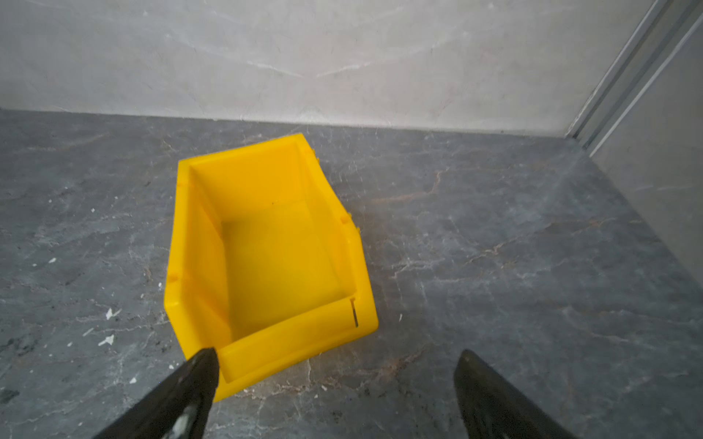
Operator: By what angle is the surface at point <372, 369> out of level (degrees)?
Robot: About 0 degrees
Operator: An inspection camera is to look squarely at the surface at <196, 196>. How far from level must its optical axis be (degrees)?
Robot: About 1 degree
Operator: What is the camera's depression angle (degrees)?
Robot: About 48 degrees
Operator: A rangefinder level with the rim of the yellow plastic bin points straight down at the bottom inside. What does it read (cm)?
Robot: About 8 cm
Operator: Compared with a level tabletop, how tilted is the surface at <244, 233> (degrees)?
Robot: About 1 degree
